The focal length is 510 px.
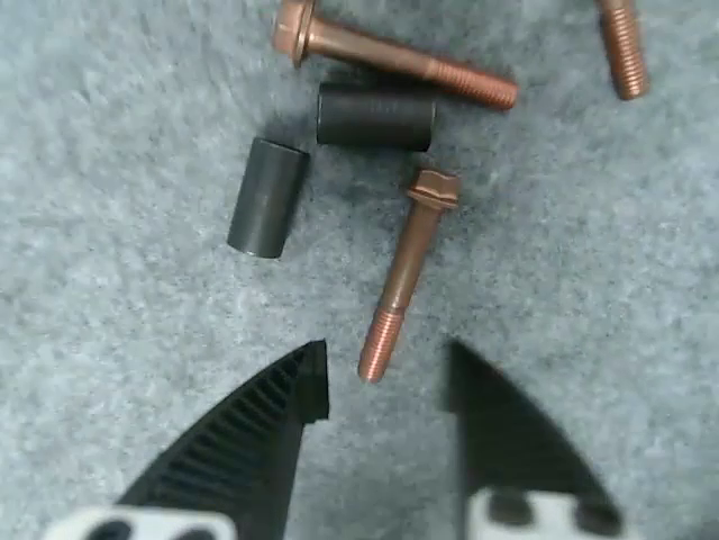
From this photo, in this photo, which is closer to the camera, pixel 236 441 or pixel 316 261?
pixel 236 441

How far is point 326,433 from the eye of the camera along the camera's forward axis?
7.36 inches

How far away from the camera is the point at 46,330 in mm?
175

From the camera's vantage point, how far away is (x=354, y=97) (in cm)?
14.6

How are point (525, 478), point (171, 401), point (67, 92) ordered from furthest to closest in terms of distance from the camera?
1. point (171, 401)
2. point (67, 92)
3. point (525, 478)

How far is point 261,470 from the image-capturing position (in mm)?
89

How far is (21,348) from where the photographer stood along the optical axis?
176 mm

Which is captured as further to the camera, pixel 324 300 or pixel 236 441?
pixel 324 300

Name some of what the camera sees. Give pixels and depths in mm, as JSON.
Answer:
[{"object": "copper bolt", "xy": [407, 270], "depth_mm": 163}]

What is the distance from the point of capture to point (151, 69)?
157 millimetres

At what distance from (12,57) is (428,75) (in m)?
0.128

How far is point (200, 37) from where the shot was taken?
0.511ft

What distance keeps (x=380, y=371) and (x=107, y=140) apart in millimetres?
117

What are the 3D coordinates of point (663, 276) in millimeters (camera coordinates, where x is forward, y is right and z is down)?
(177, 106, 2)

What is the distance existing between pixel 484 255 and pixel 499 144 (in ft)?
0.121

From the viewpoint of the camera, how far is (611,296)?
0.178 meters

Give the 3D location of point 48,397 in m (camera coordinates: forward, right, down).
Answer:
(0.180, -0.109, 0.045)

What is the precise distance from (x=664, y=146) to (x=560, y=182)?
0.117 feet
